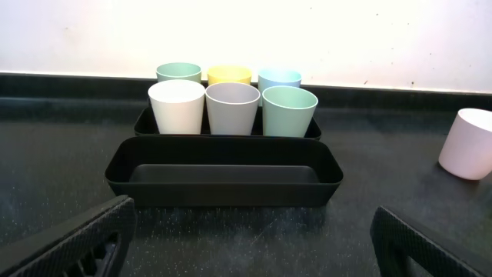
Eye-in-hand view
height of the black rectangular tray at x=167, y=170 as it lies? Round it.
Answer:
approx. 0.04 metres
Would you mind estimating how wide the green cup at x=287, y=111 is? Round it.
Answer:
approx. 0.07 metres
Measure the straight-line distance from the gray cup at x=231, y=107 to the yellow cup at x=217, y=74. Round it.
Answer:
approx. 0.14 metres
